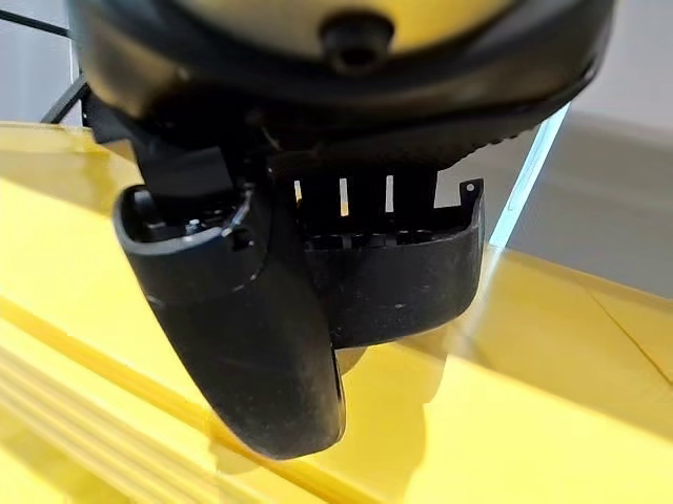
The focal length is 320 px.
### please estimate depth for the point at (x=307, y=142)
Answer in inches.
I'd estimate 2.4 in.

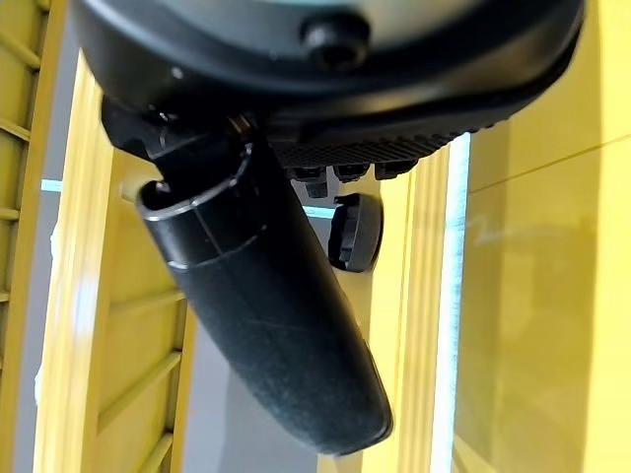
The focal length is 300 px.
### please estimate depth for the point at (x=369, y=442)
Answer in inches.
I'd estimate 3.6 in.

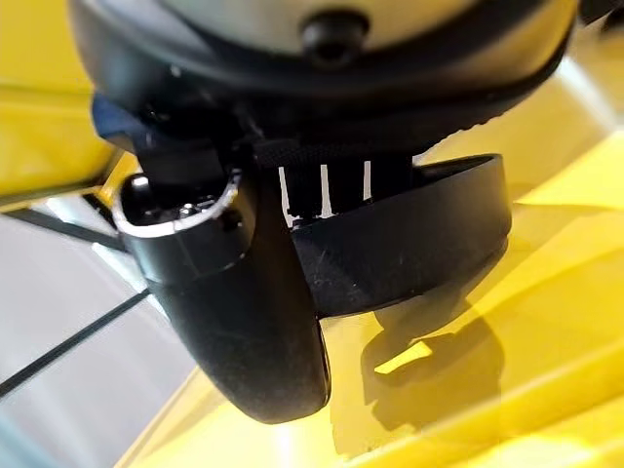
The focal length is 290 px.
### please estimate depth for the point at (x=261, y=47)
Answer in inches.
I'd estimate 1.8 in.

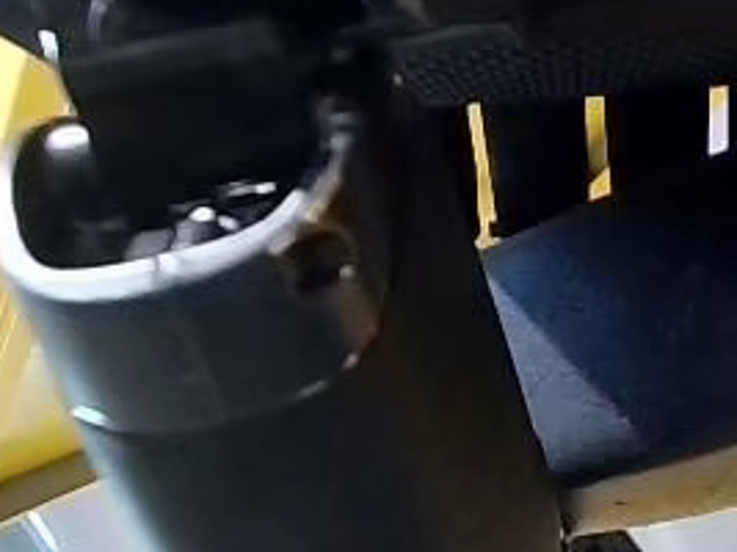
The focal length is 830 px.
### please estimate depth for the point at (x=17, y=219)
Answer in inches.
I'd estimate 2.7 in.

